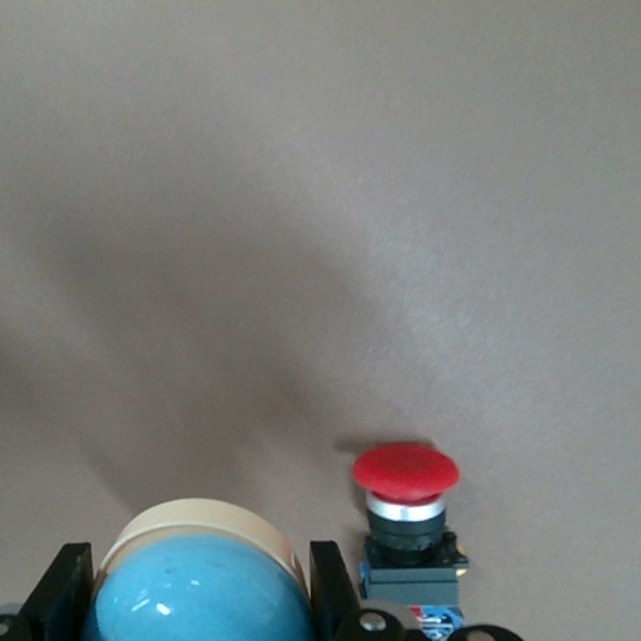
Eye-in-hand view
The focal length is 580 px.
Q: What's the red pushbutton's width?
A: 36 millimetres
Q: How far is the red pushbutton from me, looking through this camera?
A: 205 millimetres
